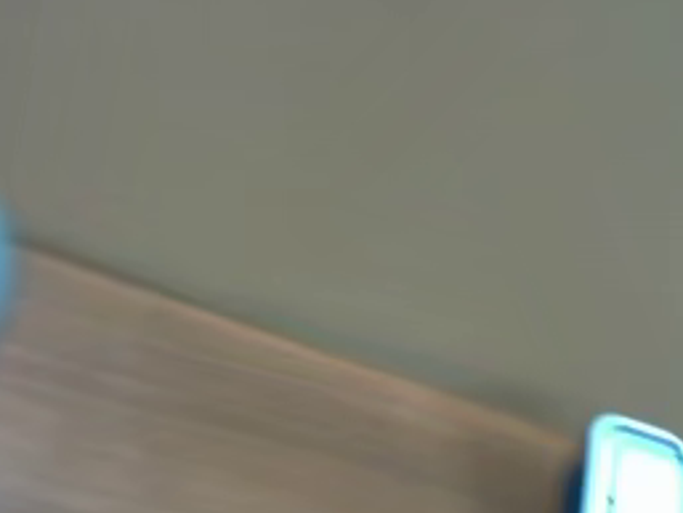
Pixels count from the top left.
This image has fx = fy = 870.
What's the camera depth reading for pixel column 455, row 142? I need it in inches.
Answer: Approx. 23.2 inches.
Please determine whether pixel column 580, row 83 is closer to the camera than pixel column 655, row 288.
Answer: Yep.
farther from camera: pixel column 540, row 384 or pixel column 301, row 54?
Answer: Pixel column 540, row 384.
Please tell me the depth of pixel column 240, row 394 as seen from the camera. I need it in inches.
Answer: Approx. 25.4 inches.
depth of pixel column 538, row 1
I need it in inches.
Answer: Approx. 20.5 inches.
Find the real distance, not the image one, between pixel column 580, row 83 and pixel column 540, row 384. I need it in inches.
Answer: Approx. 10.8 inches.
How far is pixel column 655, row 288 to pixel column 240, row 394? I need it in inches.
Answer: Approx. 12.6 inches.
